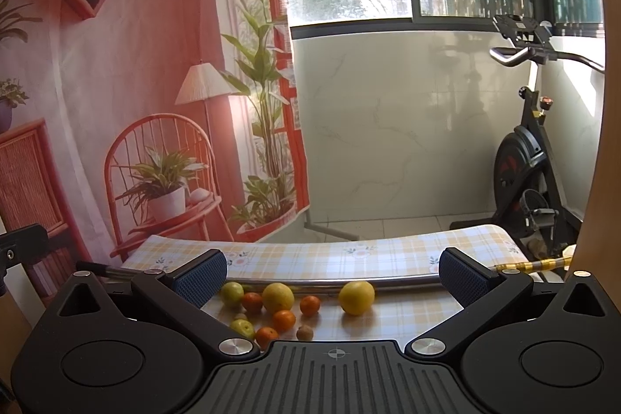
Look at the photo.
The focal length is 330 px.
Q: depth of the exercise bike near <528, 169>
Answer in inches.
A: 43.4
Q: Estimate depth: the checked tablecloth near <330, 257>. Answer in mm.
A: 692
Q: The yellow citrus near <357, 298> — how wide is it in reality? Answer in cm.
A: 6.2
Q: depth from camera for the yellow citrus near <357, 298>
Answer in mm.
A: 505
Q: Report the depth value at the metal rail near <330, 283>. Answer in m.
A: 0.567
